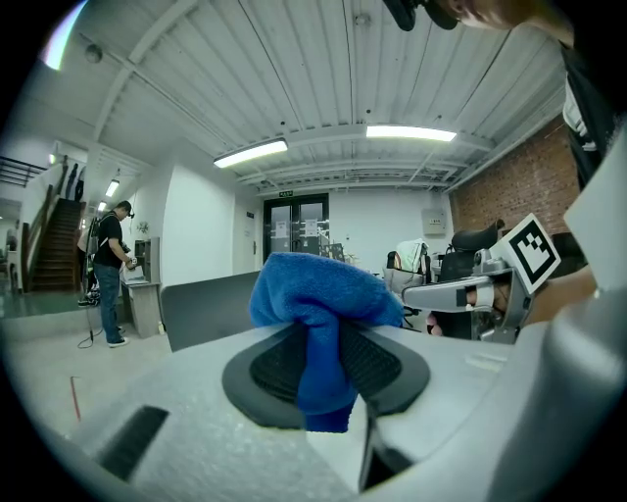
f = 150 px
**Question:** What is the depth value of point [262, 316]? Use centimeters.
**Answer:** 10.2 centimeters

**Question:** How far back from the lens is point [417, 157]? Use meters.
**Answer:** 2.235 meters

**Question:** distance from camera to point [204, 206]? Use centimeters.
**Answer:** 209.3 centimeters

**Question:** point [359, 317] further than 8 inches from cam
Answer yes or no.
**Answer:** no

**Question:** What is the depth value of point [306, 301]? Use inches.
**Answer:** 3.6 inches

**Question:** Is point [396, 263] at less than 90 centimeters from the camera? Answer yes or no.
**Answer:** no

